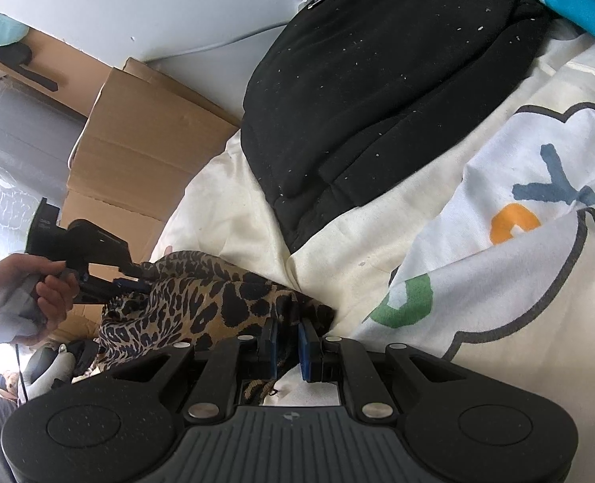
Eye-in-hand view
In camera coordinates, the spot at (241, 65) has a depth of 0.349 metres.
In camera coordinates, the spot at (454, 165) has a depth of 0.122 metres.
In camera coordinates, the spot at (227, 482) has a depth of 0.034 metres.
In camera coordinates, the spot at (428, 177) has a depth of 0.130 metres.
In camera coordinates, the spot at (393, 187) has a depth of 0.141 metres.
In camera coordinates, the spot at (78, 109) has a depth of 0.565 metres.
The spot at (241, 65) and the spot at (393, 187) are 0.323 metres apart.
In the real scene, the spot at (357, 301) and the spot at (78, 109) are separated by 0.833 metres, point to point.
